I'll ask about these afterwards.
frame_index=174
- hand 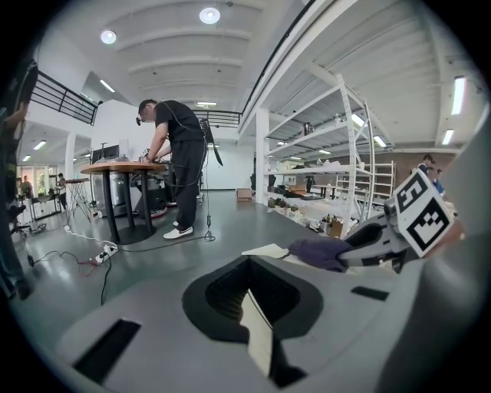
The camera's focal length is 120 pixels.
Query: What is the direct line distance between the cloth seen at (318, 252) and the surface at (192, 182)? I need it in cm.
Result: 109.2 centimeters.
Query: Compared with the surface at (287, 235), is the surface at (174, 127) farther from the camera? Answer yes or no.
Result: No.
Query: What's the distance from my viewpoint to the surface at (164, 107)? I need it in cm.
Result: 73.8 centimeters.
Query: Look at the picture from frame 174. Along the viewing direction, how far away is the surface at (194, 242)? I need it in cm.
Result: 101.0 centimeters.
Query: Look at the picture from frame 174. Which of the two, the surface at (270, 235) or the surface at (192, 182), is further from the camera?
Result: The surface at (270, 235).
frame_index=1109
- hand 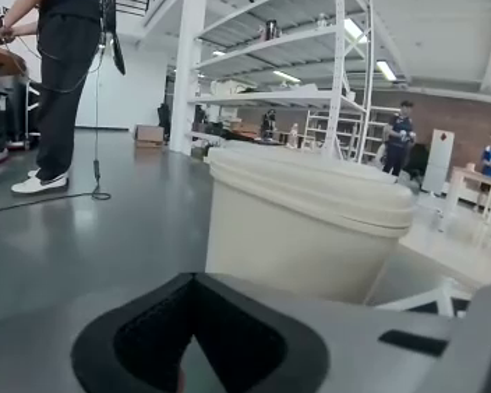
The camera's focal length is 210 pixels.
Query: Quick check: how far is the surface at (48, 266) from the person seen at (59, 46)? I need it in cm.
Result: 97.8 centimeters.
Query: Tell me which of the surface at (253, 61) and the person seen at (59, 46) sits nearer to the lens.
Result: The person seen at (59, 46).
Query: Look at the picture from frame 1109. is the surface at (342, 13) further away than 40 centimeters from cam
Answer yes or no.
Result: Yes.
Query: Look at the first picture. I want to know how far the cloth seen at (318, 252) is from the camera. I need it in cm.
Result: 18.3 centimeters.
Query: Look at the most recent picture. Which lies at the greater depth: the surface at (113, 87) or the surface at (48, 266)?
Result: The surface at (113, 87).
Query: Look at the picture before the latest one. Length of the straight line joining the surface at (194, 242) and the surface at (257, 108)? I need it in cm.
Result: 308.3 centimeters.
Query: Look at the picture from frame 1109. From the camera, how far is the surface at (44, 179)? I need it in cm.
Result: 77.5 centimeters.
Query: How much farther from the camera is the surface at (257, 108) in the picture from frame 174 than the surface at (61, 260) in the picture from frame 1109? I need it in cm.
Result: 195.1 centimeters.
